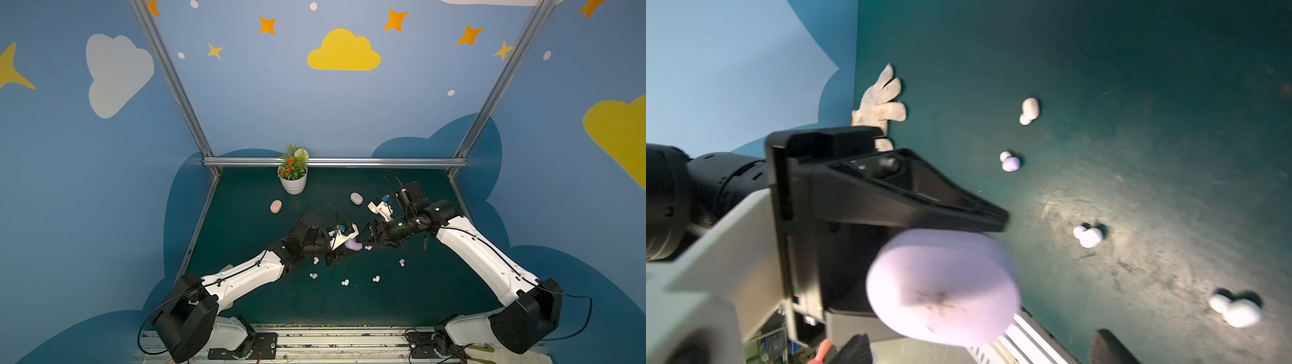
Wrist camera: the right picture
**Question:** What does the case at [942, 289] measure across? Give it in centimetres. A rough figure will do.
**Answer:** roughly 6cm

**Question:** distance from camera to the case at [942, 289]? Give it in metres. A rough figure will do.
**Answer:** roughly 0.10m

